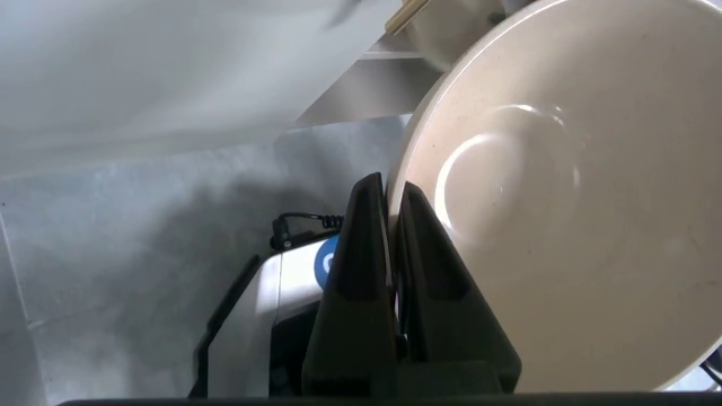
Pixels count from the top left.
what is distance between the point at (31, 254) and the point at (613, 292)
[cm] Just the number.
74.6

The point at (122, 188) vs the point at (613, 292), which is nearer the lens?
point at (613, 292)

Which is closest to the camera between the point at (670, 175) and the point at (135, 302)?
point at (670, 175)

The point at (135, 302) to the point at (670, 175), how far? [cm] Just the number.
74.5

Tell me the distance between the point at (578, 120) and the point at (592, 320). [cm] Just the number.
10.0

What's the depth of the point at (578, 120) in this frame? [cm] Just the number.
17.8

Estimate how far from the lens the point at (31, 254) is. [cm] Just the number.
56.8

